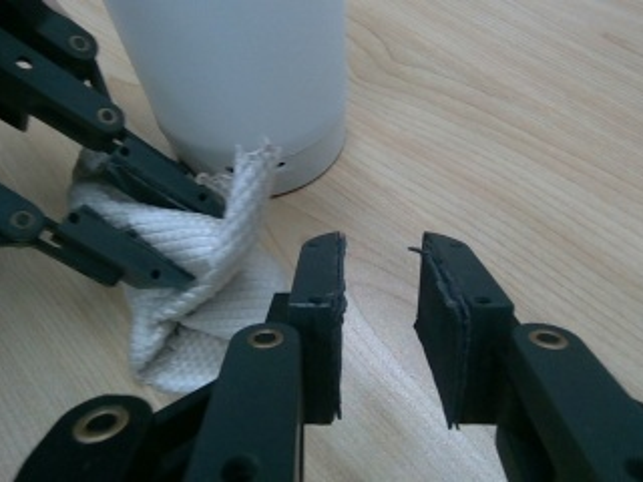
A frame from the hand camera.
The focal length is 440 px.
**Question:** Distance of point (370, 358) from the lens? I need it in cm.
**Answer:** ~15.5 cm

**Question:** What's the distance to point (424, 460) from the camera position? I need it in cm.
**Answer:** ~13.6 cm

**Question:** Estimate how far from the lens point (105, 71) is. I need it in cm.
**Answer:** ~25.1 cm

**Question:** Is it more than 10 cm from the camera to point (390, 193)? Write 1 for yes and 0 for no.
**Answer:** 1

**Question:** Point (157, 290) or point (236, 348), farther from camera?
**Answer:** point (157, 290)

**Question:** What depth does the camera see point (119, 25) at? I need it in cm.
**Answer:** ~14.8 cm

